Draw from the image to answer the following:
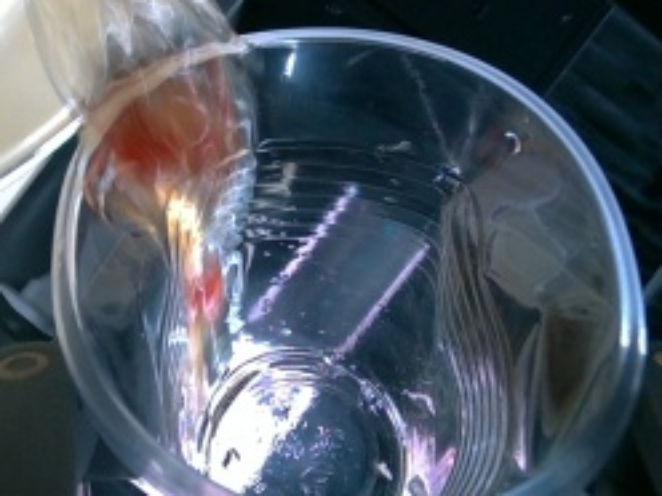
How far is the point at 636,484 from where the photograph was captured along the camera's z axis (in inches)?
2.76

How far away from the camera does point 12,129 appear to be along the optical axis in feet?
0.46

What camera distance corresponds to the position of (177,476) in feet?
0.21

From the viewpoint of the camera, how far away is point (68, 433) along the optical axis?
5.9 cm

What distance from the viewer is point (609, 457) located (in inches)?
2.79

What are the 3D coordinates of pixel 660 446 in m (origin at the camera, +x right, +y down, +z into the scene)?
(0.033, 0.020, 0.064)

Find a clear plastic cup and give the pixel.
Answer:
[343,302]

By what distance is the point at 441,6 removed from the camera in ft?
5.29

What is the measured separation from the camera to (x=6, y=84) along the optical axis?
0.14m

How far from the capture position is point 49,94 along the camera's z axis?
0.479 feet

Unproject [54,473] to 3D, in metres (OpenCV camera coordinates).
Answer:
(-0.026, 0.022, 0.054)
